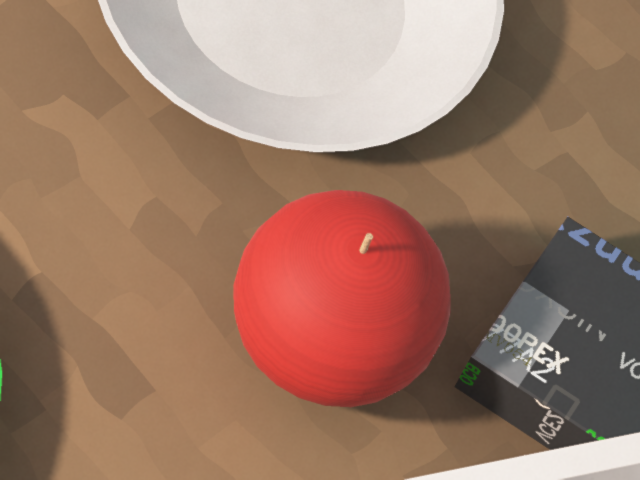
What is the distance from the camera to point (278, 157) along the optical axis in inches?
38.42

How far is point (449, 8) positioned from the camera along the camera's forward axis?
1010 millimetres

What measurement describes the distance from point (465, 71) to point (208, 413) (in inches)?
6.85

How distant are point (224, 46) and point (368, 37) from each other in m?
0.058

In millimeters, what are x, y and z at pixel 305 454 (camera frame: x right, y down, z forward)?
(-5, 77, 917)

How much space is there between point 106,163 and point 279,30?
9.3 centimetres

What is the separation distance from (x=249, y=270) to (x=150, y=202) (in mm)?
78

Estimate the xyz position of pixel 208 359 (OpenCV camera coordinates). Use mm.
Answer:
(-41, 43, 928)

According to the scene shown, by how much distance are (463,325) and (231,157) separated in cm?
10.9

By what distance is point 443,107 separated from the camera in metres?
0.974

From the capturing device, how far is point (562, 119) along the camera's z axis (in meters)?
1.010

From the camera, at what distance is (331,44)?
3.284 feet

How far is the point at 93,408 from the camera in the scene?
35.82 inches

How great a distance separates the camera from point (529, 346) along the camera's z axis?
36.45 inches

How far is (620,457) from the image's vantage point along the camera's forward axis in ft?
2.453

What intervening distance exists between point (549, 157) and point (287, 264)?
0.534ft

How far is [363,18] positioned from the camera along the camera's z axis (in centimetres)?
101.0

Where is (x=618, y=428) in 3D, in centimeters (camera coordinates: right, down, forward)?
(10.7, 6.8, 91.7)
